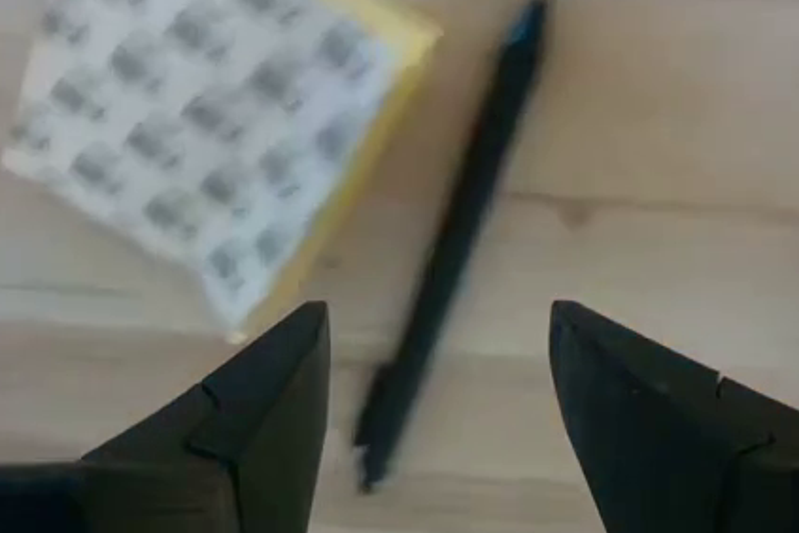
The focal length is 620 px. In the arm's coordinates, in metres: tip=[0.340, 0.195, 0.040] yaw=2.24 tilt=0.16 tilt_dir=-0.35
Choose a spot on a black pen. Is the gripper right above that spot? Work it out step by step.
Black pen: at (456, 235)
Spot straight below the gripper: (464, 222)
Gap right in the image ≈ -0.002 m
Gap up in the image ≈ -0.004 m
Image right, in the arm's axes = (cos(yaw), sin(yaw)) = (cos(2.24), sin(2.24)) = (-0.620, 0.784)
Image up, in the arm's axes = (-sin(yaw), cos(yaw)) = (-0.784, -0.620)
Move = gap right × image right + gap up × image up = -0.002 × (-0.620, 0.784) + (-0.004) × (-0.784, -0.620) = (0.004, 0.001) m
Goal = tip + move = (0.340, 0.195) + (0.004, 0.001) = (0.344, 0.196) m
Distance to move = √(0.004² + 0.001²) = 0.004 m
Lined up (within 0.02 m)? 0.004 < 0.02, so yes
